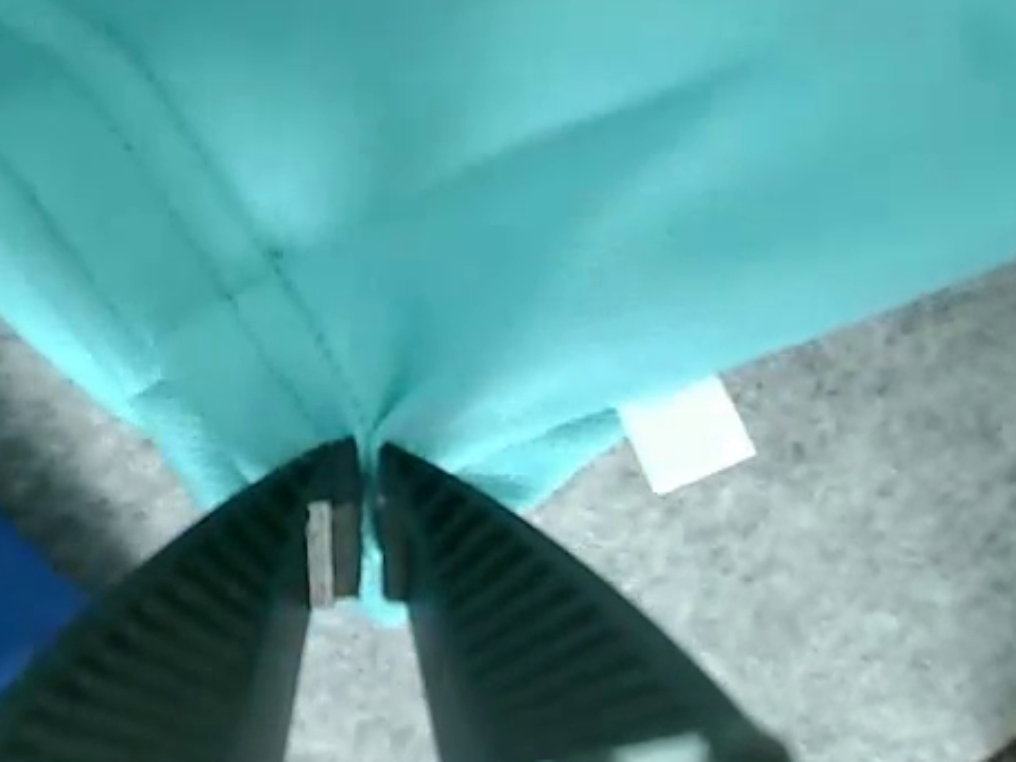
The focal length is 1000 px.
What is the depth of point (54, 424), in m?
0.137
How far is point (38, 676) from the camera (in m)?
0.086
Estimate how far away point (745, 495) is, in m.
0.169
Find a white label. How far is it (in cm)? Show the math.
Position in the image: (687, 433)
Edges: (635, 454), (738, 412)
Size in pixels = √((738 − 635)² + (454 − 412)²) = 111 px
Physical size ≈ 1.8 cm
Depth = focal length × physical size / size in pixels = 1000 × 1.8 / 111 = 16.2 cm
